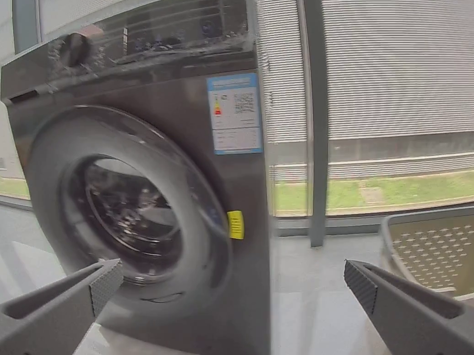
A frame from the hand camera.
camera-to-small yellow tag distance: 36.7 cm
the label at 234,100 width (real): 6.7 cm
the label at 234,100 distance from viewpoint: 31.5 cm
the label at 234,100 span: 10.7 cm
